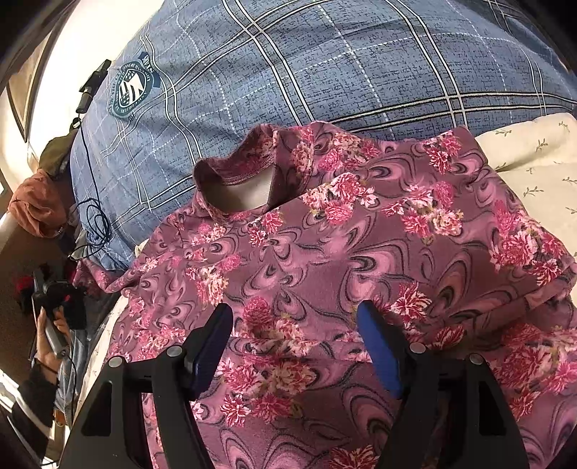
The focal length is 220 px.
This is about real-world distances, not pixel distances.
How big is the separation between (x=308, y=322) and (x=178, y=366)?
75mm

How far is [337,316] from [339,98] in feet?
0.615

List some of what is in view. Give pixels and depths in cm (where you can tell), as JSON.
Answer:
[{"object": "round green crest", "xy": [132, 90], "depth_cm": 22.2}, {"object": "cream bedsheet", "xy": [534, 159]}, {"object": "floral shirt", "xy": [325, 253]}]

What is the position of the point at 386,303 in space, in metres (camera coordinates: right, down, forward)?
(0.048, 0.030, 0.105)

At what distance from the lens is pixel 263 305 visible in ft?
0.455

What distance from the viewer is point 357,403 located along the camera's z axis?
7.9 centimetres

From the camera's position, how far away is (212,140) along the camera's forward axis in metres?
0.233

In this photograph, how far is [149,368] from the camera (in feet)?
0.207

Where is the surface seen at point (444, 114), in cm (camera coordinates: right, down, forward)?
(14.2, -12.3, 14.4)

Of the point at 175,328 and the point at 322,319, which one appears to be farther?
the point at 175,328

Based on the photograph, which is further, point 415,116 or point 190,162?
point 190,162

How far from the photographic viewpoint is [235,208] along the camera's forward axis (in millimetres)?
214

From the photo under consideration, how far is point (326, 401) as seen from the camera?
0.278 feet

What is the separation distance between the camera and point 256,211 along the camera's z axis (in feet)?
0.679

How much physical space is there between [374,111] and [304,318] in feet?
0.609

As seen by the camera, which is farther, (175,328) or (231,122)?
(231,122)

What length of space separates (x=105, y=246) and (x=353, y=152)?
59.8 cm

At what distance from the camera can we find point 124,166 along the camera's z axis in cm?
29.8
